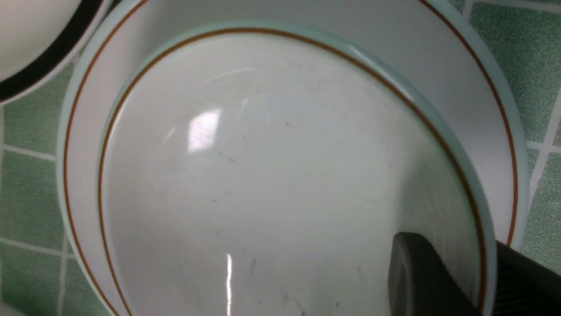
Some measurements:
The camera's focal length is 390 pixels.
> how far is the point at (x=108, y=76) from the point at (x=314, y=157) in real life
My estimate is 8.5 cm.
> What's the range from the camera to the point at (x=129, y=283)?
That's 15.9 cm.
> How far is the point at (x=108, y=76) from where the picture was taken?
About 15.3 cm from the camera.
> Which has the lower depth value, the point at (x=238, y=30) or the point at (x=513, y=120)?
The point at (x=238, y=30) is the nearer one.
